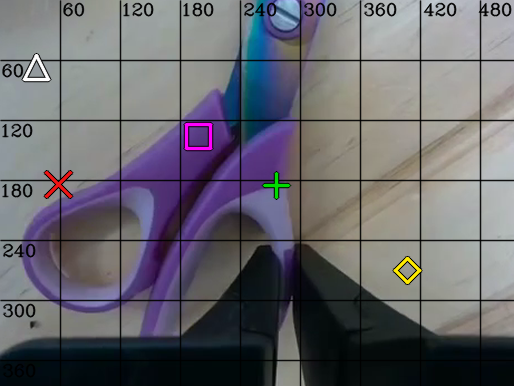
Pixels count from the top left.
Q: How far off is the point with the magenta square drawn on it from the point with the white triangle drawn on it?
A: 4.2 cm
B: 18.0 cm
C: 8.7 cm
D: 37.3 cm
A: A
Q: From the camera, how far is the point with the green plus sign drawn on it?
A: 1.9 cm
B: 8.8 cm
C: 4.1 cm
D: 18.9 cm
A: B
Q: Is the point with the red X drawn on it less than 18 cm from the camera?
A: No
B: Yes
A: B
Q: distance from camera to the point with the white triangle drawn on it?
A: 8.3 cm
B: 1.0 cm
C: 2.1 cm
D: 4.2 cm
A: A
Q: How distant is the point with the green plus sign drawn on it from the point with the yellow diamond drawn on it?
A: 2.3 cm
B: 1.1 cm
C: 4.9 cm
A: C
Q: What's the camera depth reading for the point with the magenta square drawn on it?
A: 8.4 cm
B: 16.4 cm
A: A
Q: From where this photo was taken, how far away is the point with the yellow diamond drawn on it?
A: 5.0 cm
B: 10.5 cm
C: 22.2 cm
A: B
